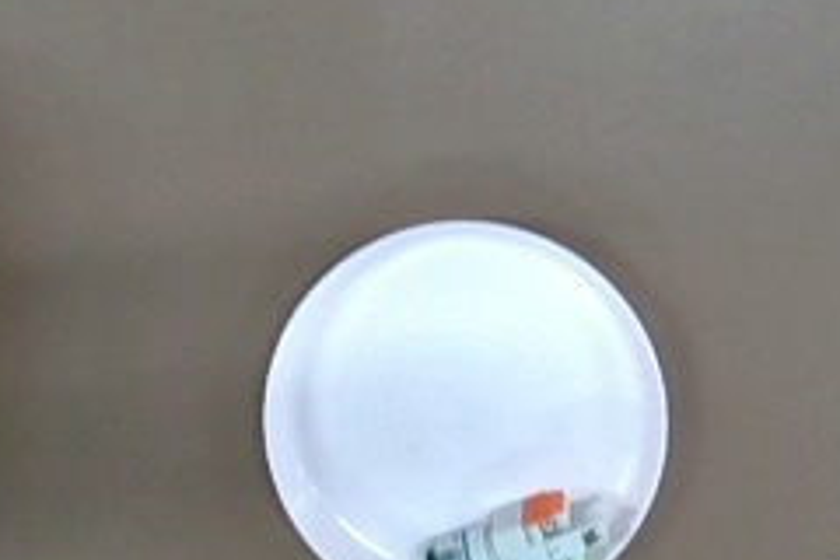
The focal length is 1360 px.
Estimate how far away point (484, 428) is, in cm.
63.3
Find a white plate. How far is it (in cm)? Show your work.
Pixel: (460, 372)
Edge pixels: (273, 357), (655, 485)
Apparent size = sqrt((655 - 273)^2 + (485 - 357)^2) = 403 px
Physical size: about 18.5 cm
Depth = focal length * physical size / apparent size = 1360 * 18.5 / 403 = 62.4 cm
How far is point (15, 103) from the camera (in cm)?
64.1
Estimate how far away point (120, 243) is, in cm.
64.1
